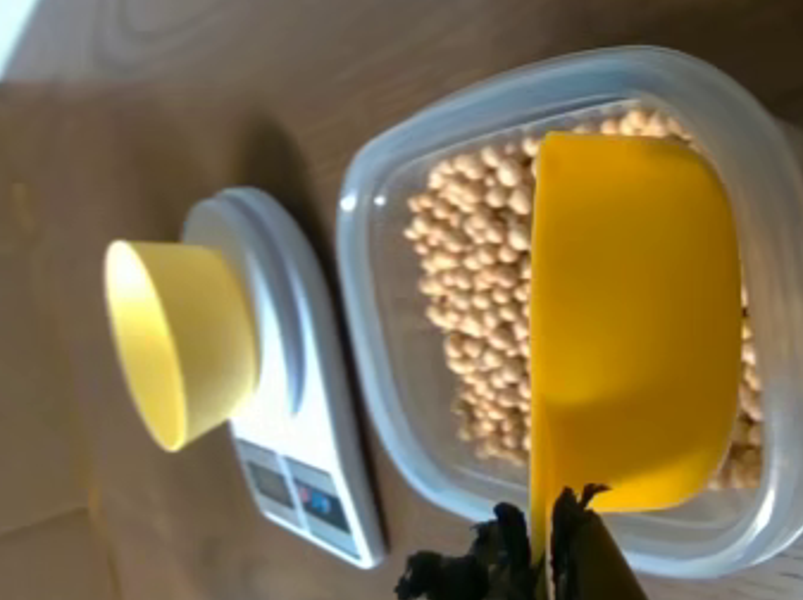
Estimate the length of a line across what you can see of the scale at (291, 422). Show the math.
True span: about 22.0 cm
Opposite edges: (236, 190), (327, 550)
Span in the image = sqrt((327 - 236)^2 + (550 - 190)^2) = 371 px
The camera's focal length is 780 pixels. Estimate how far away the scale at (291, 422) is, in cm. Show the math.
Depth = focal length * true span / span in the image = 780 * 22.0 / 371 = 46.3 cm
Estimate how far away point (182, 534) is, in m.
0.784
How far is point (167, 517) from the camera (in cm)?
81.3
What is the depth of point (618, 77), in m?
0.165
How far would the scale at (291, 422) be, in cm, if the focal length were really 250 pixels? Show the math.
Depth = focal length * true span / span in the image = 250 * 22.0 / 371 = 14.8 cm
